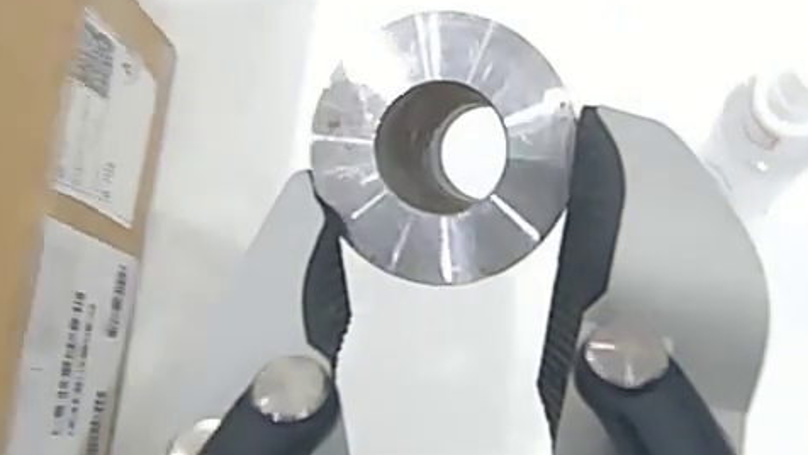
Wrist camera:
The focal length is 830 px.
<question>How far should the jaws open to grab the round metal disc seen at (x=389, y=106)?</question>
<answer>around 0.036 m</answer>
<question>How far away from the viewer does the round metal disc seen at (x=389, y=106) sit?</question>
<answer>around 0.116 m</answer>
<question>How far does the small bottle seen at (x=773, y=124) lie from the point of view of this shot?</question>
<answer>around 0.271 m</answer>
